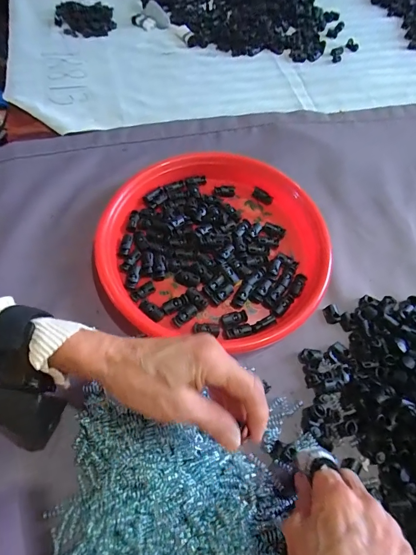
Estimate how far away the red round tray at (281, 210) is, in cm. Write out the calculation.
Edge pixels: (93, 253), (331, 253)
Real size ≈ 27.3 cm
Size in pixels = 331 − 93 = 238 px
Focal length ≈ 350 px
Depth = focal length × real size / size in pixels = 350 × 27.3 / 238 = 40.1 cm
